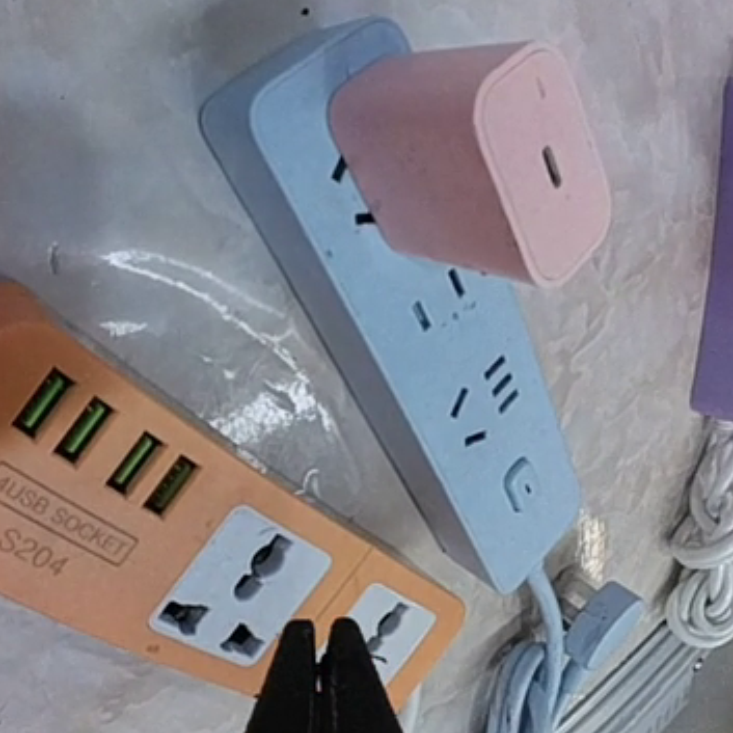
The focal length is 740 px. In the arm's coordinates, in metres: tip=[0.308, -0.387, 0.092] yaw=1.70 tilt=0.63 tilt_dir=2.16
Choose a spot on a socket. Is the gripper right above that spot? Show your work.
Socket: at (42, 474)
Where the gripper would land: (170, 506)
Gap right in the picture: about -0.025 m
Gap up in the picture: about 0.012 m
Picture right, in the arm's axes = (cos(yaw), sin(yaw)) = (cos(1.70), sin(1.70)) = (-0.129, 0.992)
Picture up, in the arm's axes = (-sin(yaw), cos(yaw)) = (-0.992, -0.129)
Move = gap right * picture right + gap up * picture up = -0.025 * (-0.129, 0.992) + 0.012 * (-0.992, -0.129) = (-0.009, -0.026) m
Target = tip + move = (0.308, -0.387) + (-0.009, -0.026) = (0.299, -0.413) m
Distance to move = sqrt((-0.009)^2 + (-0.026)^2) = 0.028 m
Lined up (within 0.02 m)? 0.028 >= 0.02, so no
